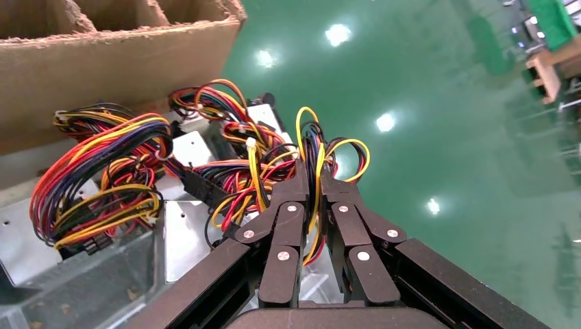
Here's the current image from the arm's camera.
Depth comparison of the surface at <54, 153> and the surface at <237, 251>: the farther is the surface at <54, 153>.
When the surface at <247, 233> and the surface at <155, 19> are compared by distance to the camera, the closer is the surface at <247, 233>.
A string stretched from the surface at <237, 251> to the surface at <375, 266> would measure 4.1 cm.
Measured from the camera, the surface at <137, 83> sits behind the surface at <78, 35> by 9.7 cm.
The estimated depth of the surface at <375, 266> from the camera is 8.5 cm.
